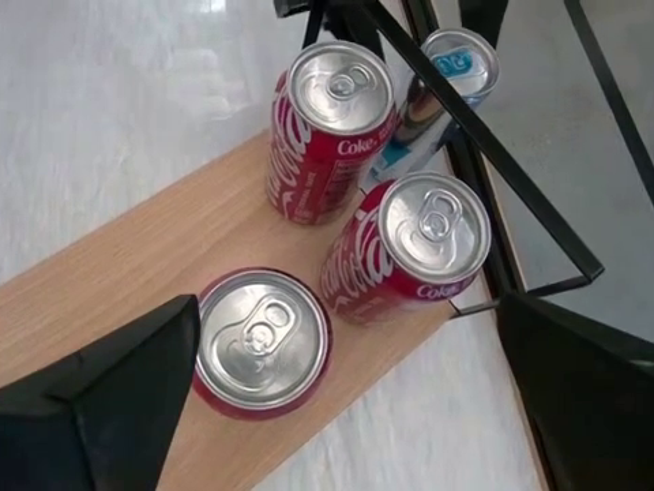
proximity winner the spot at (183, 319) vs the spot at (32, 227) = the spot at (183, 319)
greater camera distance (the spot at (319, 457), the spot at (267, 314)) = the spot at (319, 457)
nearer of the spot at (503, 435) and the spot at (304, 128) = the spot at (304, 128)
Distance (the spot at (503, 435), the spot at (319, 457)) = 0.15 meters
